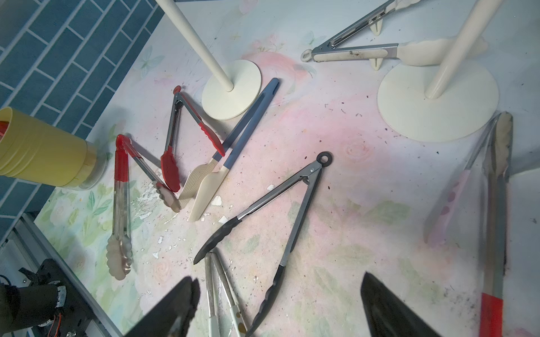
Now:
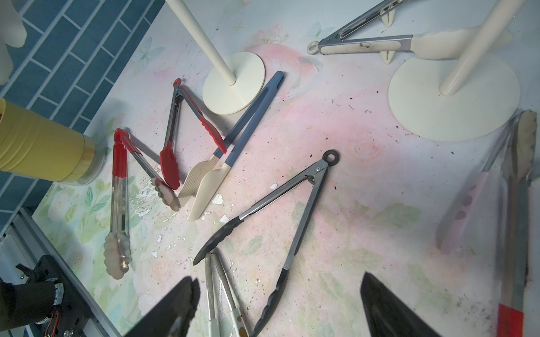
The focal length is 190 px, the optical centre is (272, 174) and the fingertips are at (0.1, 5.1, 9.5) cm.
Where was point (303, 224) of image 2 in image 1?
[298, 223]
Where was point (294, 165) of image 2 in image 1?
[289, 167]
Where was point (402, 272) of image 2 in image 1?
[393, 266]
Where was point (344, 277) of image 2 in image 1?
[338, 272]
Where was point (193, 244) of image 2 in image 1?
[193, 244]
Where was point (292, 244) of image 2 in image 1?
[288, 241]
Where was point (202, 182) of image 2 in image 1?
[202, 184]
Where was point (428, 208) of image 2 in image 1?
[415, 205]
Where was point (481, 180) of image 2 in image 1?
[463, 178]
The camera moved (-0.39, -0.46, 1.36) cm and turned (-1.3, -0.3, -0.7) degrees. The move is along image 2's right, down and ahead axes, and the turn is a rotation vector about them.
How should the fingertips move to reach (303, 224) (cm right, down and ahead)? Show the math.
Match in image 1: (298, 223)
Lens distortion: small
Without the rotation = (298, 223) rotated by (1.3, 0.3, 0.7) degrees = (298, 219)
Disparity in x = 298 − 303 = -5 px, too small to triangulate
Estimated depth ≈ 25.7 cm
Right of the camera ≈ 4.2 cm
Down from the camera ≈ 6.4 cm
From the fingertips = (right, down, depth) − fingertips = (4.2, 6.4, 25.7) − (0.1, 5.1, 9.5) = (4.1, 1.3, 16.2) cm
Would the fingertips close on that exact spot? no
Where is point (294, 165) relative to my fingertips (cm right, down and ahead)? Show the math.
Match in image 1: (289, 167)
Lens distortion: small
Without the rotation = (289, 167) rotated by (1.3, 0.3, 0.7) degrees = (290, 163)
Disparity in x = 290 − 294 = -4 px, too small to triangulate
Estimated depth ≈ 30.1 cm
Right of the camera ≈ 3.4 cm
Down from the camera ≈ -1.3 cm
From the fingertips = (right, down, depth) − fingertips = (3.4, -1.3, 30.1) − (0.1, 5.1, 9.5) = (3.3, -6.4, 20.6) cm
Would the fingertips close on that exact spot? no
